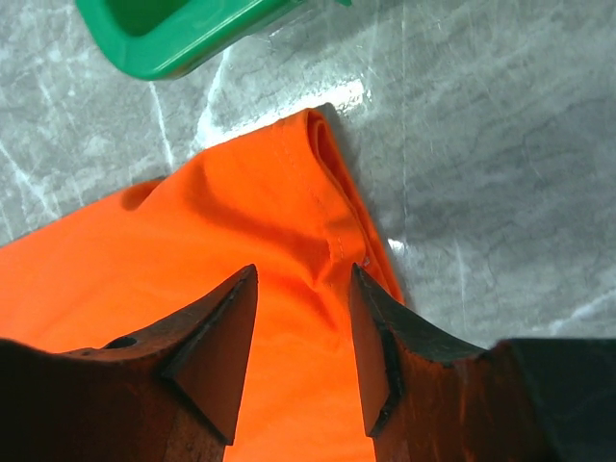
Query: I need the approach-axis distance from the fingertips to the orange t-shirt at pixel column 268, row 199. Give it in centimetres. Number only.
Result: 3.8
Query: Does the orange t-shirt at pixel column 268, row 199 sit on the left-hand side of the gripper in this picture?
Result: yes
